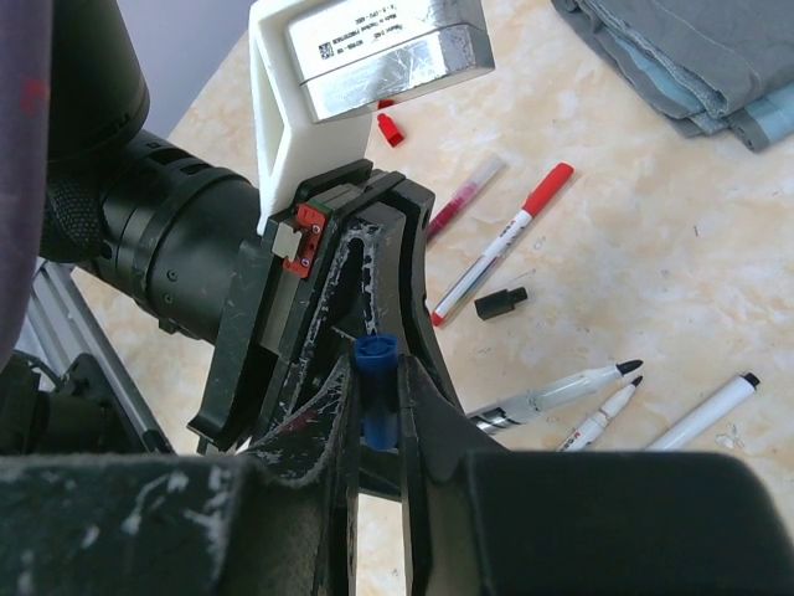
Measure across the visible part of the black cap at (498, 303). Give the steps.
Physical span ≈ 3.4 cm
Opposite edges: (476, 311), (527, 294)
Apparent span = √((527 − 476)² + (311 − 294)²) = 54 px
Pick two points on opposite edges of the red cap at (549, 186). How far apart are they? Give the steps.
Physical span ≈ 4.1 cm
Opposite edges: (528, 212), (568, 165)
Apparent span = √((568 − 528)² + (212 − 165)²) = 62 px
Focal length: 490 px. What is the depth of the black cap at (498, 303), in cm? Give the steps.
Depth = focal length × physical span / apparent span = 490 × 3.4 / 54 = 30.9 cm
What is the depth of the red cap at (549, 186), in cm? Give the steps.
Depth = focal length × physical span / apparent span = 490 × 4.1 / 62 = 32.4 cm
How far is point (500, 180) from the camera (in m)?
0.359
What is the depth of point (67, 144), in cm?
13.4
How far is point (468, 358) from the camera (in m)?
0.324
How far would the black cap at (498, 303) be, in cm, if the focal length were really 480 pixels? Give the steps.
Depth = focal length × physical span / apparent span = 480 × 3.4 / 54 = 30.2 cm
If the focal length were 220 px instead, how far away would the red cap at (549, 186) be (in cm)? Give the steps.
Depth = focal length × physical span / apparent span = 220 × 4.1 / 62 = 14.5 cm
